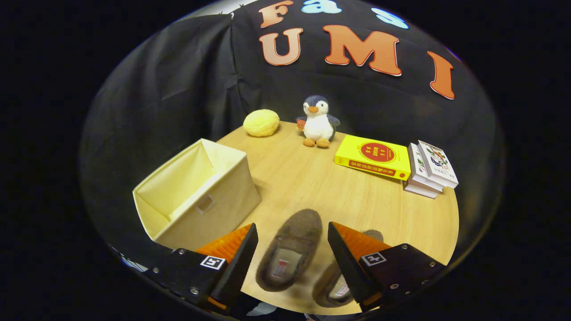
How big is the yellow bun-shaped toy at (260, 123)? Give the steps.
True size: about 15.7 cm
Edges: (243, 123), (279, 123)
Size in pixels = 279 - 243 = 36 px
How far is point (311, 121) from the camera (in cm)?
53.7
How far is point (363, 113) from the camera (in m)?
0.603
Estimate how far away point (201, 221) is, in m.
0.204
